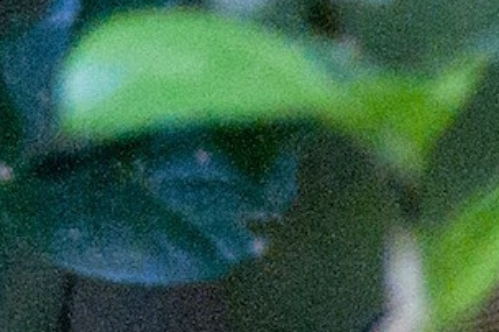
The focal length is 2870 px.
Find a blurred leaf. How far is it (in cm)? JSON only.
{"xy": [251, 86], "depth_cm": 28.4}
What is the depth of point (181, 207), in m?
0.42
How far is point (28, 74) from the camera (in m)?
0.42
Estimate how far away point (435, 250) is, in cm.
29.8
